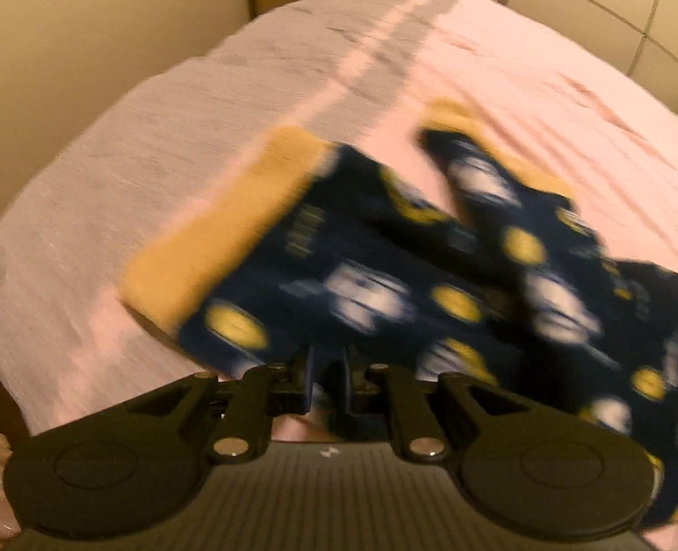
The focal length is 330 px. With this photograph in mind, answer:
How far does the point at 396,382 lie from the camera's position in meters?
0.093

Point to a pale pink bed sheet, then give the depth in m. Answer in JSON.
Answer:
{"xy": [156, 154], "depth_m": 0.285}

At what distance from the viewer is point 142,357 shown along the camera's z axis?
0.181m

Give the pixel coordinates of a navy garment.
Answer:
(381, 271)

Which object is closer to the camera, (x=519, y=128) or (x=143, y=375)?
(x=143, y=375)

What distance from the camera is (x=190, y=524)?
0.123 feet

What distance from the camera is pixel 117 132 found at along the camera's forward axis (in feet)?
1.008

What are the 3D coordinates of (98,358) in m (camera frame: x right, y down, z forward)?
(-0.162, 0.057, 0.176)

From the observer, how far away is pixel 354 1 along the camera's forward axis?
59.2 cm

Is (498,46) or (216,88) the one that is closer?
(216,88)

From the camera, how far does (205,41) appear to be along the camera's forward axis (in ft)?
4.088

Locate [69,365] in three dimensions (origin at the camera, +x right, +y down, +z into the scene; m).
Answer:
(-0.190, 0.065, 0.170)

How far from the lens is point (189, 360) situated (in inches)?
7.08

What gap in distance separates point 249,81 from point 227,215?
284mm

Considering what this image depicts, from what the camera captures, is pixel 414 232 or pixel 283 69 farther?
pixel 283 69

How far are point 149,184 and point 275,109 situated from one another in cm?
16.5

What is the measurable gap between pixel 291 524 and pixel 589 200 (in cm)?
44.3

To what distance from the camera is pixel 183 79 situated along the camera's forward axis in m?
0.382

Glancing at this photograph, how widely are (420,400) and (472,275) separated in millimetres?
146
